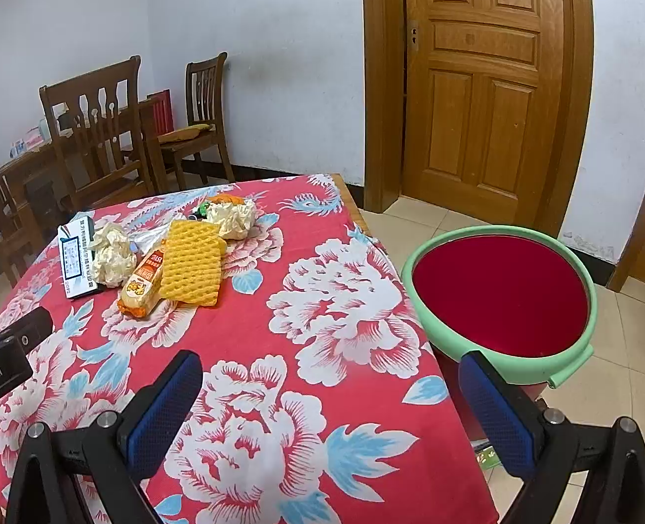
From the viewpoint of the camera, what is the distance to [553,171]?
998mm

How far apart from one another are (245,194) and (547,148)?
1369 mm

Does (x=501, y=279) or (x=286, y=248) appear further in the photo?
(x=501, y=279)

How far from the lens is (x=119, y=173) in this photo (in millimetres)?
989

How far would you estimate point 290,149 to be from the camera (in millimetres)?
1702

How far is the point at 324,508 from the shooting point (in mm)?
129

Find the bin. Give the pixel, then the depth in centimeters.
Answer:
[579,348], 21.0 centimeters

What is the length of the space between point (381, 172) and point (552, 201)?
834 mm

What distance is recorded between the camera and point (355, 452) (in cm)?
15.8

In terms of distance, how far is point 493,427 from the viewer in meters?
0.07

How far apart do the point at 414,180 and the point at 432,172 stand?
0.398 feet

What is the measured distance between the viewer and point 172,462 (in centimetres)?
14.9

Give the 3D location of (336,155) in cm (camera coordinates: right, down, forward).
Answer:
(7.4, -56.5, 155.1)

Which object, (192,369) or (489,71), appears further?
(489,71)

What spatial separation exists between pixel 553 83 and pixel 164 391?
1576 millimetres

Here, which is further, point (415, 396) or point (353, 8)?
point (353, 8)

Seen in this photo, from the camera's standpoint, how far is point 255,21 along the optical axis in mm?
1324

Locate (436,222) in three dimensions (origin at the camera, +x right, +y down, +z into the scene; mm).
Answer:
(577, -203, 1473)
